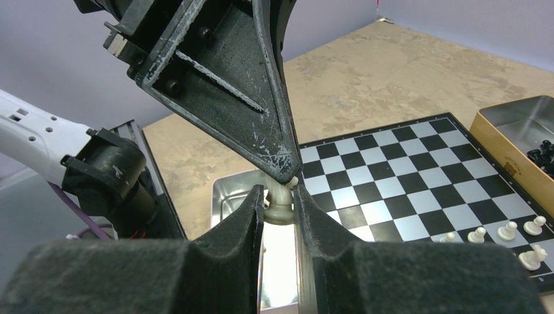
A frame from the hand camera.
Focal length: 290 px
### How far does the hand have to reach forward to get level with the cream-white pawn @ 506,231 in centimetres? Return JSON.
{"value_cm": 5.3}

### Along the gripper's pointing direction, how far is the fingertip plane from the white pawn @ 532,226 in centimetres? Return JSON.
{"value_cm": 5.7}

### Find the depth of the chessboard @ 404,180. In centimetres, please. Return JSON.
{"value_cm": 39.1}

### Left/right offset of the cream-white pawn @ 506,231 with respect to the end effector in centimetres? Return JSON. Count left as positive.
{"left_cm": -25.2}

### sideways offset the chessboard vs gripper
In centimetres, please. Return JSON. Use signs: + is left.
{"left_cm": -17.1}

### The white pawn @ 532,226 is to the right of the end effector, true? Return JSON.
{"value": true}

